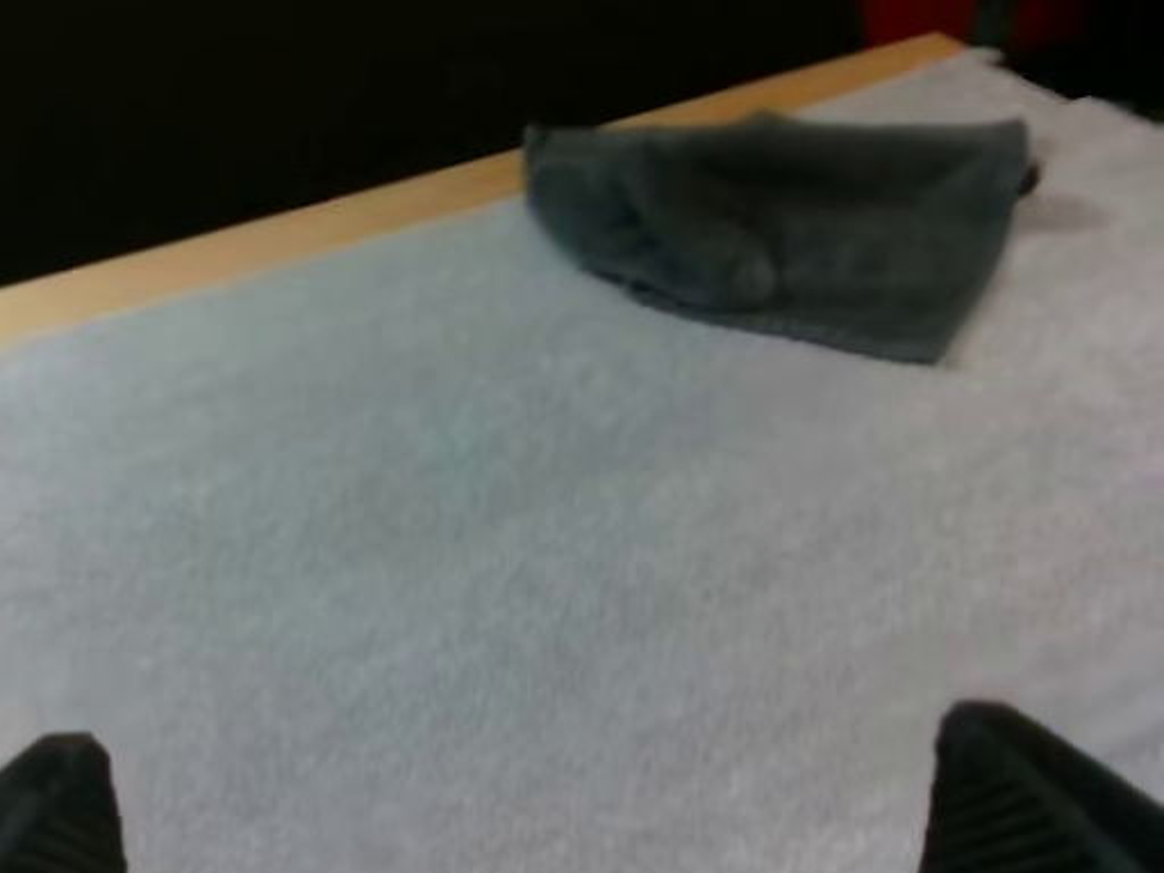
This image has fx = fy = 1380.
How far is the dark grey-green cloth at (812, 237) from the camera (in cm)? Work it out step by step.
True size ≈ 22.3 cm
Edge pixels: (546, 230), (1003, 243)
Size in the image = sqrt((1003 - 546)^2 + (243 - 230)^2) = 457 px
Distance = focal length * true size / size in the image = 1380 * 22.3 / 457 = 67.3 cm
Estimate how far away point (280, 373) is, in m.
0.632
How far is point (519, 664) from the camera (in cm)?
48.4
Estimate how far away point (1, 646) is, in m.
0.507
